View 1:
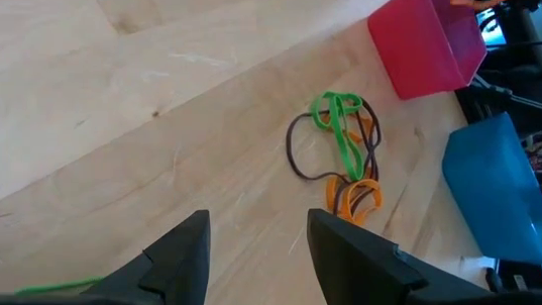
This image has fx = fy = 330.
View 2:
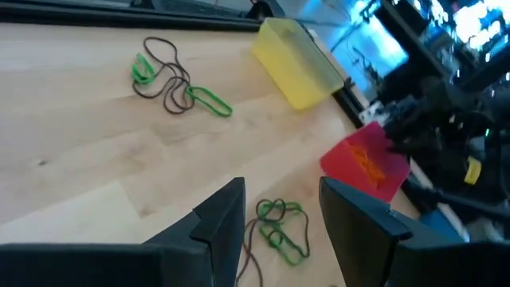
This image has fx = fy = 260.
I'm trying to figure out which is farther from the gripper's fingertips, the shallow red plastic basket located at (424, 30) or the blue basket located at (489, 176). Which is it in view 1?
the blue basket
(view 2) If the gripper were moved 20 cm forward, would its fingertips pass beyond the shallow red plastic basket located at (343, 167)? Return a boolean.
false
